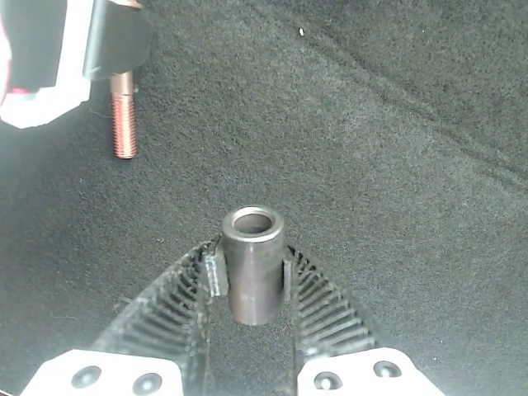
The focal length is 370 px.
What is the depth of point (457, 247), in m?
0.209
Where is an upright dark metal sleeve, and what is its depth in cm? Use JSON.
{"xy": [253, 266], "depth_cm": 11.5}
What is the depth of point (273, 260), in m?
0.117
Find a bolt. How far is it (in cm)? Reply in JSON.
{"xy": [122, 115], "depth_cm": 17.8}
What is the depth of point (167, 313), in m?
0.094
